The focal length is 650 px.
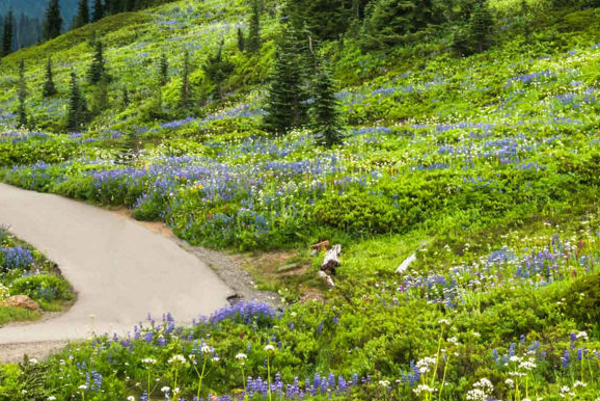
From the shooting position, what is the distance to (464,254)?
15.4m

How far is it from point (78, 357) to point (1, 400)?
91.3 inches

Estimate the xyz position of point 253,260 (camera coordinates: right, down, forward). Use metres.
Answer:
(-1.25, 1.53, 17.98)

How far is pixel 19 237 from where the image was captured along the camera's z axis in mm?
19272

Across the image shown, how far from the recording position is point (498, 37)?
37.4m

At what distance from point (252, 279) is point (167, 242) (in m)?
3.83

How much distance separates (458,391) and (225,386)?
371cm

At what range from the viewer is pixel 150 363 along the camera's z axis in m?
11.0

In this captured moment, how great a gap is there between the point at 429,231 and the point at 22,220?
12.8 meters

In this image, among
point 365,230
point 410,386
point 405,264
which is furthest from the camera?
point 365,230

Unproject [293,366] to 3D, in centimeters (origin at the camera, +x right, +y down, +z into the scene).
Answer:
(-12, 274, 1153)

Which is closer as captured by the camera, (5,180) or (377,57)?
(5,180)

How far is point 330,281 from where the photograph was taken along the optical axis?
15.3 m

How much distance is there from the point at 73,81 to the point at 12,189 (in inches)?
842

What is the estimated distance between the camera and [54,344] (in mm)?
12370

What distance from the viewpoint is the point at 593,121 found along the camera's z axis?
2211cm

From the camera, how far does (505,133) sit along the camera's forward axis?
2326cm

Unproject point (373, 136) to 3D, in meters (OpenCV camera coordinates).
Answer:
(3.01, -2.71, 26.75)

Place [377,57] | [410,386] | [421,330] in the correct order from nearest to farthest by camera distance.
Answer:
[410,386] < [421,330] < [377,57]

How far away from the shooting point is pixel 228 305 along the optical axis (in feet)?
47.0

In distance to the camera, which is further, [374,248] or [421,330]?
[374,248]

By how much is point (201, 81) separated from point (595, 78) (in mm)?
30761

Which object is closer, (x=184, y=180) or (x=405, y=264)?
(x=405, y=264)
